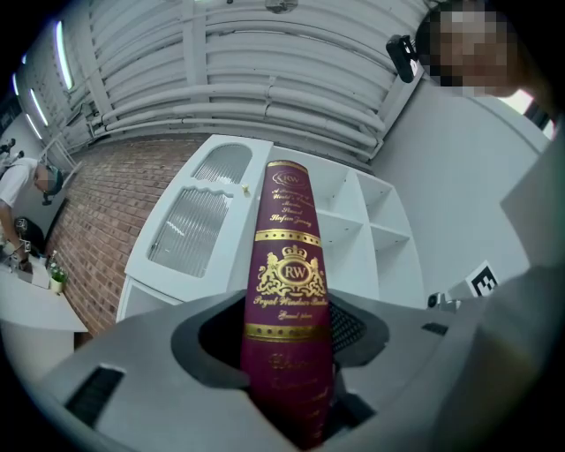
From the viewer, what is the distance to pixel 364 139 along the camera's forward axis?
0.90 metres

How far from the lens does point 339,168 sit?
1.925 ft

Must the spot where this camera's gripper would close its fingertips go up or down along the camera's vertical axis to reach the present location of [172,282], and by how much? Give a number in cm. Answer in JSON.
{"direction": "down", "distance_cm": 7.6}

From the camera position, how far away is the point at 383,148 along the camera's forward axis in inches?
41.05

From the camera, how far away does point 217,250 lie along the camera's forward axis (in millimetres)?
291

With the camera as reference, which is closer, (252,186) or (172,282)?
(172,282)

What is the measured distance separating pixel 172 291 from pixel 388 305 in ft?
1.19

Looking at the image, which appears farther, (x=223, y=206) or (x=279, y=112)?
(x=279, y=112)

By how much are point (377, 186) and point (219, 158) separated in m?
0.77

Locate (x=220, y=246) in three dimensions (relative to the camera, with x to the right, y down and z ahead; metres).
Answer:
(-0.146, 0.050, 0.296)

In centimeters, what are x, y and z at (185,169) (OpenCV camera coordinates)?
(-34.2, -20.2, 39.2)

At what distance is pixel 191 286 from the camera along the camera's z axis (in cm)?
24.3

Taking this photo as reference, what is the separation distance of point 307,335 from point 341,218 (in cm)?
41.1

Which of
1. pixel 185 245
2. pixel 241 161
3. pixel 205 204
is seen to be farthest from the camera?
pixel 241 161

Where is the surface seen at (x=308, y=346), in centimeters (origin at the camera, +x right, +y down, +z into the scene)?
(1.6, 7.4, 6.4)

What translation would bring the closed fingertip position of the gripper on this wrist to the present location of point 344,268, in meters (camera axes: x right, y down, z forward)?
(0.239, 0.118, 0.377)

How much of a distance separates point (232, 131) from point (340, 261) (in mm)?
1411

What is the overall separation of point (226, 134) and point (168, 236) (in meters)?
1.23

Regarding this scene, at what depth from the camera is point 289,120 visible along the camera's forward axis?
3.008ft

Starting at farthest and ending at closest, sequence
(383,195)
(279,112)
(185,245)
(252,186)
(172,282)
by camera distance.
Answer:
1. (279,112)
2. (383,195)
3. (252,186)
4. (185,245)
5. (172,282)

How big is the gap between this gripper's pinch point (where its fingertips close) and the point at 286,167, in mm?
118

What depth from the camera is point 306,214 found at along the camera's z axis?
0.11 metres

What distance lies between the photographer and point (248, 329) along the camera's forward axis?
0.235 feet

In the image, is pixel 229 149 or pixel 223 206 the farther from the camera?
pixel 229 149

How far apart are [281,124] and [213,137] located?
29.21 inches

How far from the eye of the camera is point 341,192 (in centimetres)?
64.5

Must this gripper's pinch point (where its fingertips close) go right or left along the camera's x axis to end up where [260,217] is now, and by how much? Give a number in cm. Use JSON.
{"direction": "left", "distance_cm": 2.6}
